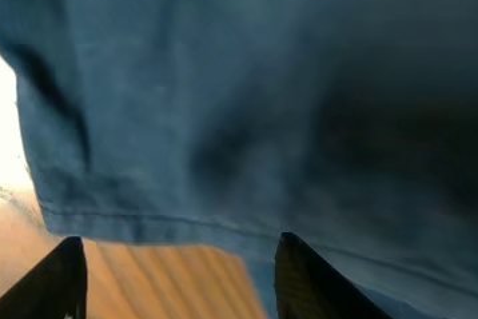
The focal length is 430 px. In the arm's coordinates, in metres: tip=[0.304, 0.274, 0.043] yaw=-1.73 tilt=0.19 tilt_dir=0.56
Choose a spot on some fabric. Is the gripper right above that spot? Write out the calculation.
Fabric: at (302, 44)
Going straight down, the gripper lands at: (195, 181)
Gap right in the image: about 0.028 m
Gap up in the image: about 0.044 m
Image right, in the arm's axes = (cos(yaw), sin(yaw)) = (cos(-1.73), sin(-1.73)) = (-0.159, -0.987)
Image up, in the arm's axes = (-sin(yaw), cos(yaw)) = (0.987, -0.159)
Move = gap right * image right + gap up * image up = 0.028 * (-0.159, -0.987) + 0.044 * (0.987, -0.159) = (0.039, -0.035) m
New position = tip + move = (0.304, 0.274) + (0.039, -0.035) = (0.343, 0.239) m
Length of the move = sqrt(0.039^2 + (-0.035)^2) = 0.052 m
Lined up (within 0.02 m)? 0.052 >= 0.02, so no
